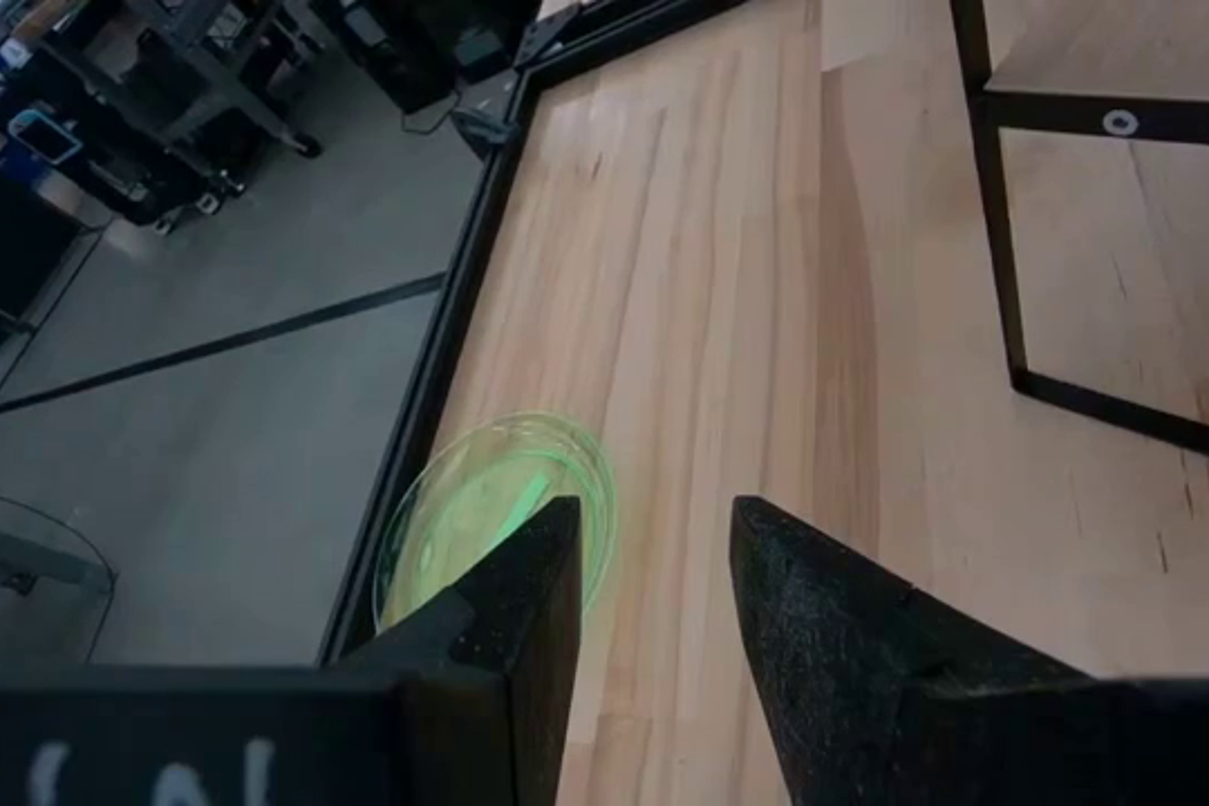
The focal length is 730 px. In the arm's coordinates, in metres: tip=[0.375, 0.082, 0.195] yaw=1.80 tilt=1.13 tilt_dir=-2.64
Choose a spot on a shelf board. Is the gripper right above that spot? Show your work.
Shelf board: pixel (1127, 48)
Where the gripper would land: (937, 801)
Offset right in the image ≈ 0.111 m
Offset up in the image ≈ 0.122 m
Image right, in the arm's axes = (cos(yaw), sin(yaw)) = (cos(1.80), sin(1.80)) = (-0.227, 0.974)
Image up, in the arm's axes = (-sin(yaw), cos(yaw)) = (-0.974, -0.227)
Move = offset right × image right + offset up × image up = 0.111 × (-0.227, 0.974) + 0.122 × (-0.974, -0.227) = (-0.144, 0.080) m
Target = tip + move = (0.375, 0.082) + (-0.144, 0.080) = (0.231, 0.162) m
Length of the move = √((-0.144)² + 0.080²) = 0.165 m
Lined up (within 0.02 m)? 0.165 ≥ 0.02, so no
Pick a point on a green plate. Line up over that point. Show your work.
Green plate: pixel (525, 460)
Where the gripper would land: (937, 801)
Offset right in the image ≈ -0.168 m
Offset up in the image ≈ 0.193 m
Image right, in the arm's axes = (cos(yaw), sin(yaw)) = (cos(1.80), sin(1.80)) = (-0.227, 0.974)
Image up, in the arm's axes = (-sin(yaw), cos(yaw)) = (-0.974, -0.227)
Move = offset right × image right + offset up × image up = -0.168 × (-0.227, 0.974) + 0.193 × (-0.974, -0.227) = (-0.150, -0.207) m
Target = tip + move = (0.375, 0.082) + (-0.150, -0.207) = (0.225, -0.125) m
Length of the move = √((-0.150)² + (-0.207)²) = 0.256 m
Lined up before the move (within 0.02 m)? 0.256 ≥ 0.02, so no
